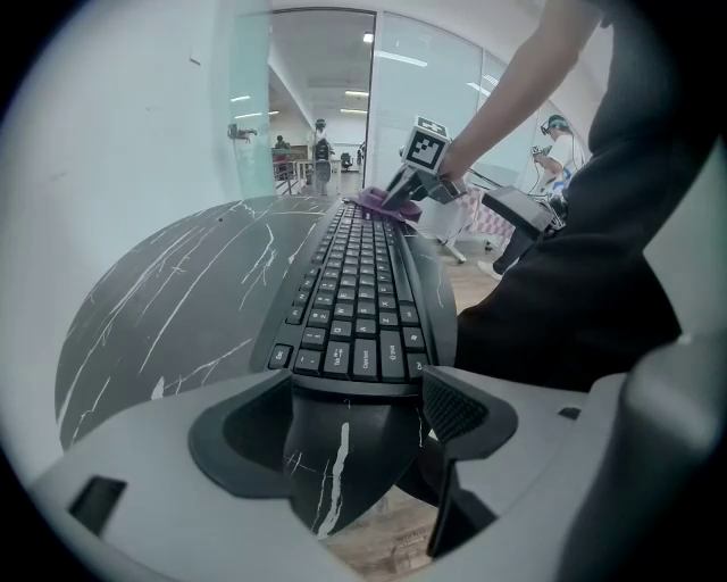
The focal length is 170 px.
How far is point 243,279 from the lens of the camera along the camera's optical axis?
0.638 ft

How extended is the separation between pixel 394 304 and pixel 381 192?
0.30 m

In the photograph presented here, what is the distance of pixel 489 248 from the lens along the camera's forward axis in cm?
197.5

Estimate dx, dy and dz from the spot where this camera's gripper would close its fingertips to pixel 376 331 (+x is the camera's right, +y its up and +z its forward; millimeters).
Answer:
(3, 20, 25)

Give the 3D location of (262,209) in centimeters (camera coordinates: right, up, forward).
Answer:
(-27.9, 22.3, 41.5)

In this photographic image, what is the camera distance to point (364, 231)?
0.901 feet

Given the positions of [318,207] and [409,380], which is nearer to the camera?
[409,380]

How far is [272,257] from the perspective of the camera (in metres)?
0.24

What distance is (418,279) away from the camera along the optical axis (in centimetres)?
19.1

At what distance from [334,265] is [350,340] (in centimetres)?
9.6

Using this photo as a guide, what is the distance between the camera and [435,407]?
7.2cm

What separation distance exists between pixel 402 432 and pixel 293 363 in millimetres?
87

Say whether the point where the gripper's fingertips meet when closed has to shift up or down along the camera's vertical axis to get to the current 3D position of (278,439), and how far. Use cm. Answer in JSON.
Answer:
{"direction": "down", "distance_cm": 1.9}

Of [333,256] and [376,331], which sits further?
[333,256]

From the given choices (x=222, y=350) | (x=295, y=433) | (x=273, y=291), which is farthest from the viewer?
(x=273, y=291)

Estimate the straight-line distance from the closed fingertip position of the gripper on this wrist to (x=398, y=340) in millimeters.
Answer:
30

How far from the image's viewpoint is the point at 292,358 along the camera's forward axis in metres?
0.11

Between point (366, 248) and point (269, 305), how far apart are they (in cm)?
14.1

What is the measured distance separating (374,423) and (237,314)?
0.16 meters

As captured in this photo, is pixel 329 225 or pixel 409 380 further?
pixel 329 225

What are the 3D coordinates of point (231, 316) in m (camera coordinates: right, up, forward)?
(-0.136, -0.028, 0.150)

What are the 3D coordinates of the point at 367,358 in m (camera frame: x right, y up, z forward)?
(0.003, -0.048, 0.114)

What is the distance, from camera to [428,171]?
9.72 inches

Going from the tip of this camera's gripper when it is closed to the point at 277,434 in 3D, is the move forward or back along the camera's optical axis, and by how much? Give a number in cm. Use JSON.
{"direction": "back", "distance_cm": 4.8}

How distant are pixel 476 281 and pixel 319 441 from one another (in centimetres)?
174.8

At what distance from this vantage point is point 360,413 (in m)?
0.10

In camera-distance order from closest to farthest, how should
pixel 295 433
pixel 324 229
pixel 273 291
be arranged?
pixel 295 433, pixel 273 291, pixel 324 229
